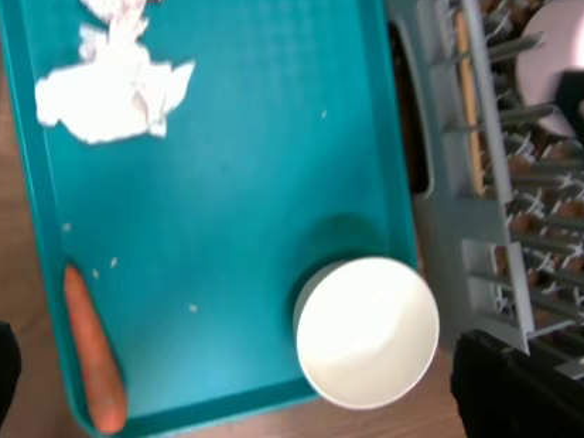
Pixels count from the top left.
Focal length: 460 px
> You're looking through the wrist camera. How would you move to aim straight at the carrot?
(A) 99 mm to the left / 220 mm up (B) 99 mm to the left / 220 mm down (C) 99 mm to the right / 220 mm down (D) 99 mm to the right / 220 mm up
(B)
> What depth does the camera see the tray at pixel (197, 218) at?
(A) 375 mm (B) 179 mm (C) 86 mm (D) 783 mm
(A)
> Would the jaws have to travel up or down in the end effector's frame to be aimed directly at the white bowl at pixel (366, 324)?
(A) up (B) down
(B)
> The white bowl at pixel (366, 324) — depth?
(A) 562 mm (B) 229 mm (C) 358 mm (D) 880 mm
(C)
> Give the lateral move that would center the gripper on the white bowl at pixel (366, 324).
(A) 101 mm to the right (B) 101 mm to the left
(A)
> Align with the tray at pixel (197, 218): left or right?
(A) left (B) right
(A)
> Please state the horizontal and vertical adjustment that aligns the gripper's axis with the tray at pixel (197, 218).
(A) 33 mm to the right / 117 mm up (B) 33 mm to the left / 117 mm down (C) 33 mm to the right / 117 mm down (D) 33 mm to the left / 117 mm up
(B)
